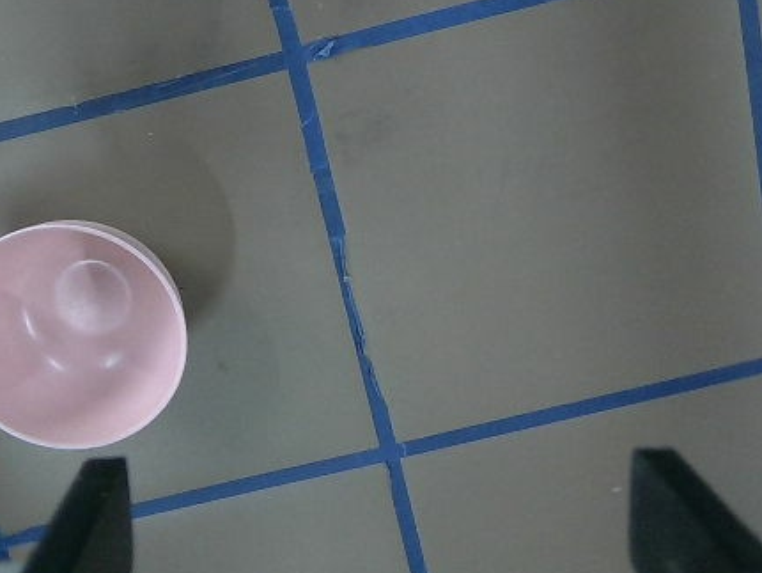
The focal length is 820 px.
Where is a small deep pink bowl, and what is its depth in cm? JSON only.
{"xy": [64, 314], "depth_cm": 46.3}
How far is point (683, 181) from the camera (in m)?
0.448
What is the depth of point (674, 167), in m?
0.446
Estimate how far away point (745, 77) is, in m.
0.436
